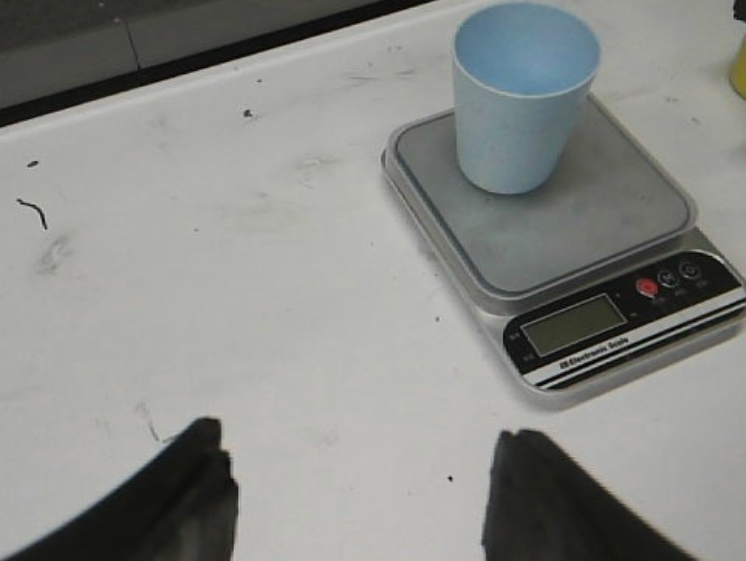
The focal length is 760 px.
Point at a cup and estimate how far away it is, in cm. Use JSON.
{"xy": [525, 58], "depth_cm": 42.3}
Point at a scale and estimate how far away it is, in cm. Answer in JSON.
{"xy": [592, 276], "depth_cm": 41.9}
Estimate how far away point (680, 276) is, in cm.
42.9
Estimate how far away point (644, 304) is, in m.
0.418
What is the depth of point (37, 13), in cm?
48.2
